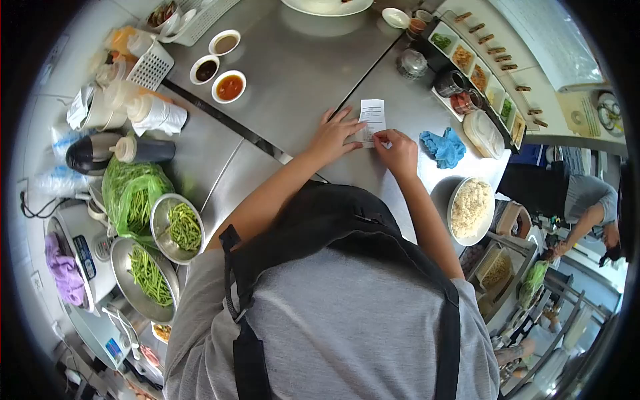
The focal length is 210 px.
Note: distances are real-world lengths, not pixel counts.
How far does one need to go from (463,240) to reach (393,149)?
1.170ft

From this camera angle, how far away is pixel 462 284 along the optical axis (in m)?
0.267

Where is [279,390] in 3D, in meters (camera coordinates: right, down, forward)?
(-0.032, 0.136, 0.106)

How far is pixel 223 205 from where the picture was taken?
0.456 meters

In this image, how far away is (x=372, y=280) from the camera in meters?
0.182

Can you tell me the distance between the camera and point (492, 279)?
0.898 metres

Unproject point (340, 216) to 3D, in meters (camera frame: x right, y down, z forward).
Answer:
(0.025, 0.009, 0.280)

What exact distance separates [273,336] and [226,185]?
1.283 feet

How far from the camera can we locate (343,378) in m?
0.119

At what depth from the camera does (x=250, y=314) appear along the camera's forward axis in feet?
0.509

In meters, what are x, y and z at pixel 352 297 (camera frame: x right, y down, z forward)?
(0.028, 0.080, 0.171)

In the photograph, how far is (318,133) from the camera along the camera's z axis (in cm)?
41.1

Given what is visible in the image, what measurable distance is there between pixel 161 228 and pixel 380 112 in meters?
0.625

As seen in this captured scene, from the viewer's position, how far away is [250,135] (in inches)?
17.08

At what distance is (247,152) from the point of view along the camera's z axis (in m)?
0.435
